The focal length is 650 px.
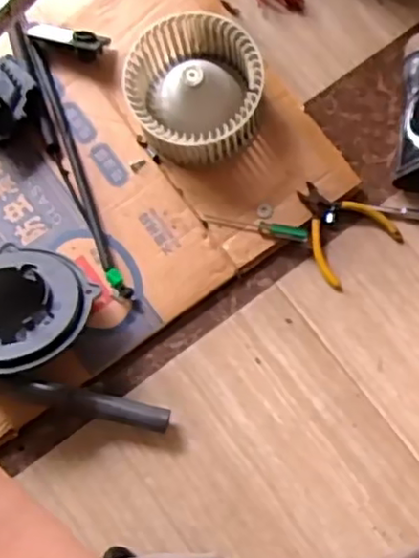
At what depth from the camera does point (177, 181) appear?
2.450ft

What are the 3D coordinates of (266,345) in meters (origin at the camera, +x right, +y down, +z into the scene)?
(0.062, 0.073, 0.708)

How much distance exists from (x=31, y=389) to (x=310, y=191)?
370 millimetres

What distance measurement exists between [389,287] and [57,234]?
375 millimetres

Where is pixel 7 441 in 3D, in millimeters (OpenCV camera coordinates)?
(-214, 173, 689)

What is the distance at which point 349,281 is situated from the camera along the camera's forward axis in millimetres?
722

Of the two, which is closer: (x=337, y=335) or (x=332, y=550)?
(x=332, y=550)

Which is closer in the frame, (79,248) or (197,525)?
(197,525)

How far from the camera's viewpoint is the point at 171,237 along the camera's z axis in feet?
2.409

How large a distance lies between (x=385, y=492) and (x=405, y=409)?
91mm

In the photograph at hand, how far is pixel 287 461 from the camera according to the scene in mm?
675

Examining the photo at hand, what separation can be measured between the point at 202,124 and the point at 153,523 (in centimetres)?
42.3

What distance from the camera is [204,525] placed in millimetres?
662

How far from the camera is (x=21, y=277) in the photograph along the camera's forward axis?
27.10 inches

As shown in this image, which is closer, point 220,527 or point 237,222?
point 220,527

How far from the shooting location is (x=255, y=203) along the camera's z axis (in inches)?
29.12

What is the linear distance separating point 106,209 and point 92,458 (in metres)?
0.274

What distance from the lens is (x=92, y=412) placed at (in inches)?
26.55

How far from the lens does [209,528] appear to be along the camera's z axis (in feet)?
2.170

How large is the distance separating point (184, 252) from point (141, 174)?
0.341ft

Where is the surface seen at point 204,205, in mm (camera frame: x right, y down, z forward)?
(-5, -81, 736)
